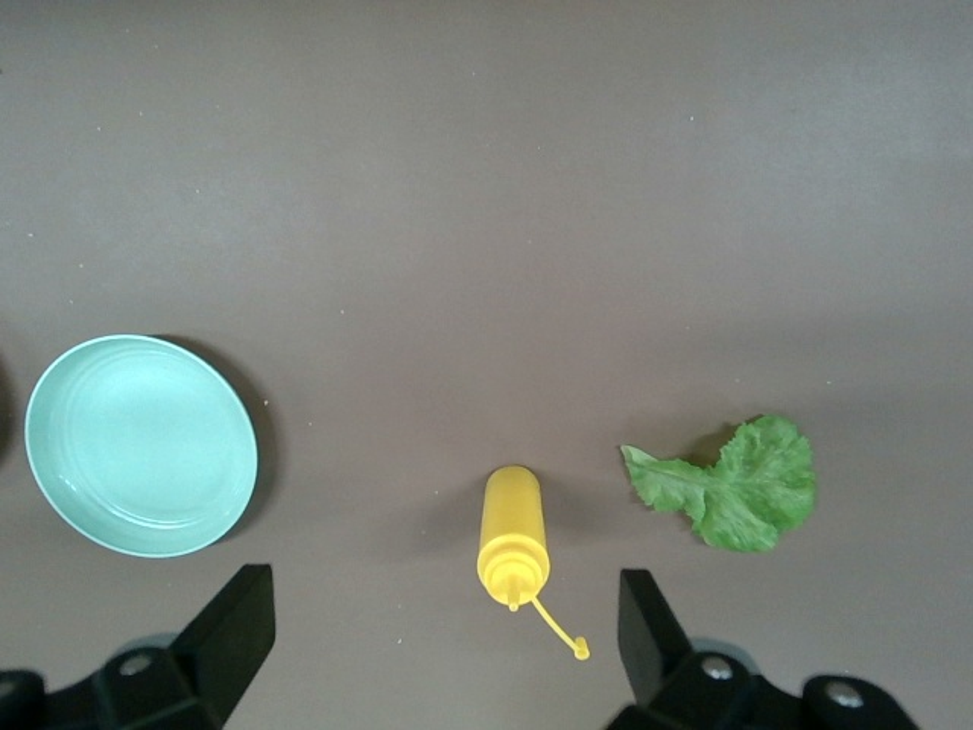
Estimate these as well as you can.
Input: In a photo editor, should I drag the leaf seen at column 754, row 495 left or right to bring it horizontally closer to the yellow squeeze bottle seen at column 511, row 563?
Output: left
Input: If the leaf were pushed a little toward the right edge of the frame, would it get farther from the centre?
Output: yes
